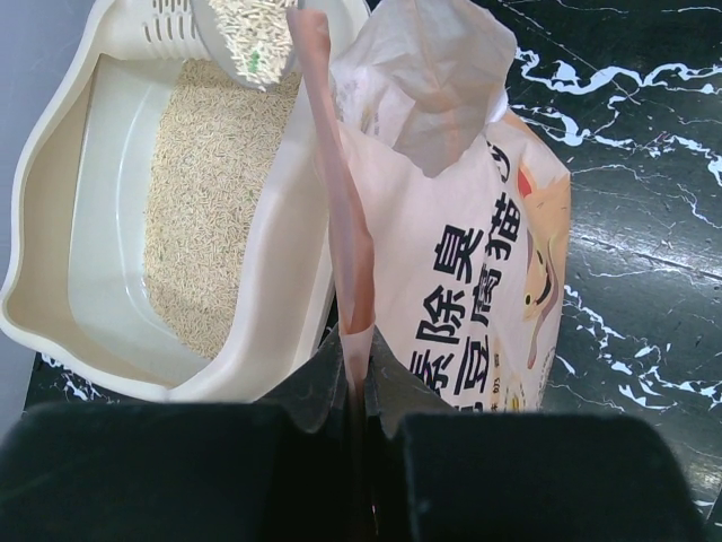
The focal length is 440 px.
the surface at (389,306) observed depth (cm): 14.9
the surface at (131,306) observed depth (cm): 47.5
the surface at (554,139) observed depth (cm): 35.2
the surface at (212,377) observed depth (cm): 28.3
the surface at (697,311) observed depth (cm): 32.2
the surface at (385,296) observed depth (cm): 14.8
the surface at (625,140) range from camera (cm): 33.5
